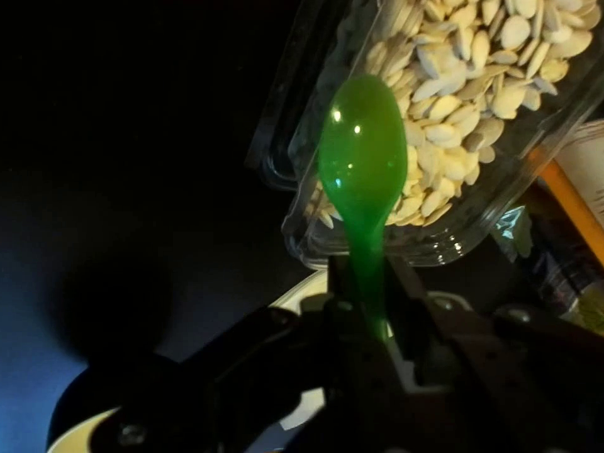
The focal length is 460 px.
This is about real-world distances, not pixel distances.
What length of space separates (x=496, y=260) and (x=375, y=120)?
41.0cm

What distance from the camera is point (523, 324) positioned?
0.117 m

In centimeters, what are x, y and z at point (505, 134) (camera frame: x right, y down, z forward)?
(11.1, -5.0, 25.8)

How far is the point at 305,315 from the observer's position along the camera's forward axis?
5.09 inches

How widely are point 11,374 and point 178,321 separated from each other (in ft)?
0.411

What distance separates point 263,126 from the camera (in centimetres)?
26.0

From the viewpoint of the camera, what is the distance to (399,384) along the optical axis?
89 mm

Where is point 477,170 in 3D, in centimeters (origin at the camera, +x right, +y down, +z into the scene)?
(10.2, -3.3, 27.2)

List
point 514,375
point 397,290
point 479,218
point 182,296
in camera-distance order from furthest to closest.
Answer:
point 182,296 → point 479,218 → point 397,290 → point 514,375

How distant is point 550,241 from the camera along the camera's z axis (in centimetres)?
36.2

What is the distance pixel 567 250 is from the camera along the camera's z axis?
35.3cm

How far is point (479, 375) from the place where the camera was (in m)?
0.091

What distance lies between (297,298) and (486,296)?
29.4 centimetres

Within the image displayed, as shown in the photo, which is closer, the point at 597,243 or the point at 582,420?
the point at 582,420

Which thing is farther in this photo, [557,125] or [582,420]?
[557,125]

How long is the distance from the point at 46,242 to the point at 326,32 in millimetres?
193

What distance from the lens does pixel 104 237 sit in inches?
10.86
